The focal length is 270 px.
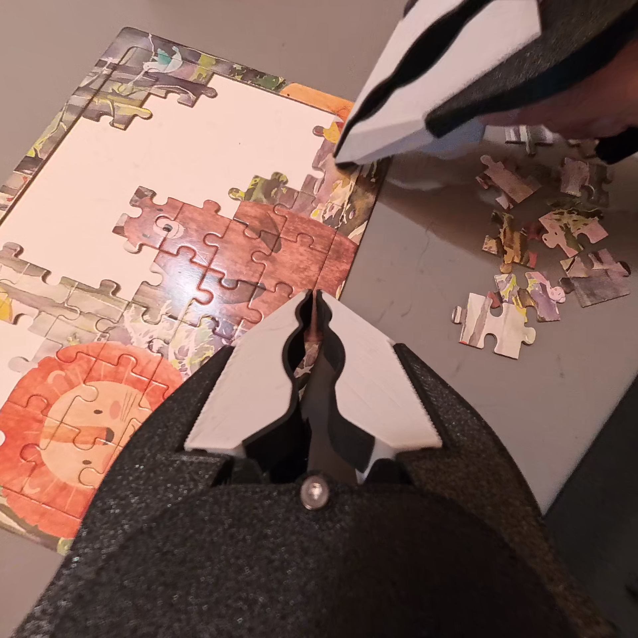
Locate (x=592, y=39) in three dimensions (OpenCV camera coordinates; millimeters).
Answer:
(80, -82, 78)

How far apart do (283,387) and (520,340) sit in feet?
0.48

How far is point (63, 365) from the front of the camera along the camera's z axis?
14.3cm

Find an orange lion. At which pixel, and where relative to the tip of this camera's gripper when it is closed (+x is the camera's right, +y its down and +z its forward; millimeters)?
(79, 424), offset (-122, 68, -16)

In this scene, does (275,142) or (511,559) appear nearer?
(511,559)

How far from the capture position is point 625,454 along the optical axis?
0.13m

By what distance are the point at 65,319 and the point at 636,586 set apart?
0.980 feet

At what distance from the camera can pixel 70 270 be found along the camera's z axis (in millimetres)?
155

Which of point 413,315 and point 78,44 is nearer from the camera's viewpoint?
point 413,315

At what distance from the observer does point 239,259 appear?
0.16 m

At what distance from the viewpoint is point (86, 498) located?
0.13 m

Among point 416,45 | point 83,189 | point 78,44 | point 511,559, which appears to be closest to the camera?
point 511,559

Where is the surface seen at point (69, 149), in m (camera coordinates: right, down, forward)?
(-0.161, -0.110, 0.173)

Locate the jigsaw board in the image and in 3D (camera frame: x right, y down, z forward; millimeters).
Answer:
[172, 155], at (-96, -107, 175)

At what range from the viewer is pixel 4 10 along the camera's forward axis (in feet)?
0.64

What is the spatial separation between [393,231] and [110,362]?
180mm

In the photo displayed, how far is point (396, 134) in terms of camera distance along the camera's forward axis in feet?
0.42

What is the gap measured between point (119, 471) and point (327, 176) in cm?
18.0

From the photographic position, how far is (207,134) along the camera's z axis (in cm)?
18.0

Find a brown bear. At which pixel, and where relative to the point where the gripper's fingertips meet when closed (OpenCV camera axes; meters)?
(241,248), offset (-0.047, -0.028, 0.010)
